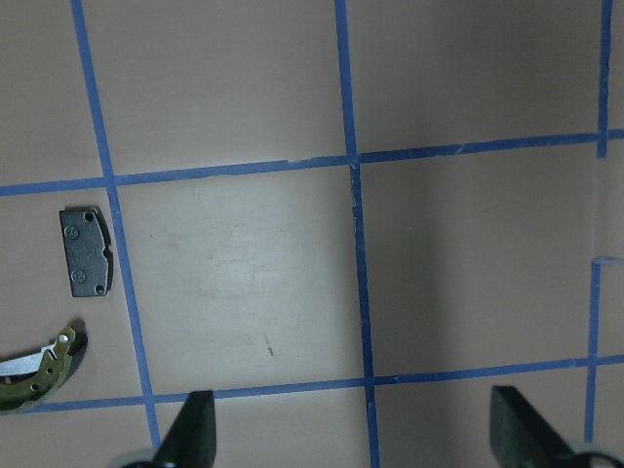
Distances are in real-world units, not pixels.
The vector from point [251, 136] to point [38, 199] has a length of 222 mm.
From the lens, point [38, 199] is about 448 mm away.
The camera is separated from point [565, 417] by 499 mm.
